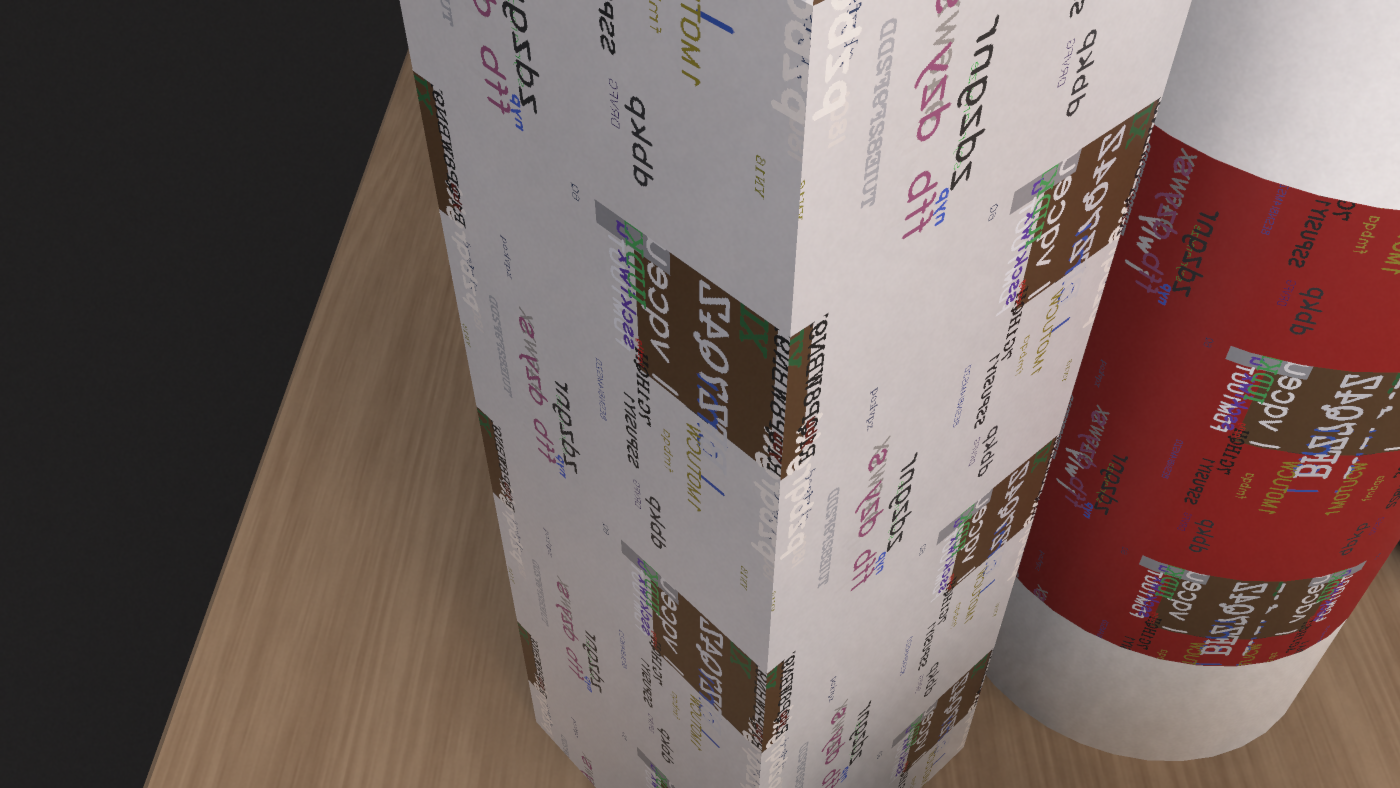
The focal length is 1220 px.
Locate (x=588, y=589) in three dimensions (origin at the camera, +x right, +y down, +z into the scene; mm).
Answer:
(-19, 34, 213)

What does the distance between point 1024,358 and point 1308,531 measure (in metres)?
0.082

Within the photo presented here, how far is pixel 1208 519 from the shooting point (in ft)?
0.727

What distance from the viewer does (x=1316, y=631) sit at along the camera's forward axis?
249mm

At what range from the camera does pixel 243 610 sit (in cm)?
30.9

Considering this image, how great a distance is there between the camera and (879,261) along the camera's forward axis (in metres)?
0.132

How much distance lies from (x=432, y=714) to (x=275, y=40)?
163.6 centimetres

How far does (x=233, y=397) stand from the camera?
1229 millimetres

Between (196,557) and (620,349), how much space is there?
103.9 centimetres

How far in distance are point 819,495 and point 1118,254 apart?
82mm

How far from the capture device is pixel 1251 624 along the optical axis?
0.790 feet

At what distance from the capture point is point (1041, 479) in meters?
0.213

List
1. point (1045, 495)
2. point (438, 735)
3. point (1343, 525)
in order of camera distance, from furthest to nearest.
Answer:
point (438, 735) > point (1045, 495) > point (1343, 525)

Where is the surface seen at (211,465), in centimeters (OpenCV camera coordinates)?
(-46.5, 6.8, 116.5)

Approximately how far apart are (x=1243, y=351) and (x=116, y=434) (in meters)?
1.196

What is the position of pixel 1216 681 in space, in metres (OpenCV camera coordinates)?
(0.108, 0.060, 0.256)

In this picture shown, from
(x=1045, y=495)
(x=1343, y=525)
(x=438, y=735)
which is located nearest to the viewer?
(x=1343, y=525)

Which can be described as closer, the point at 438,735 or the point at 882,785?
the point at 882,785

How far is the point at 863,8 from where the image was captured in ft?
0.347

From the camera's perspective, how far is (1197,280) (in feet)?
0.631

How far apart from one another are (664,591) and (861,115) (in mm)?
95

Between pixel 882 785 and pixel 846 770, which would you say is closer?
pixel 846 770
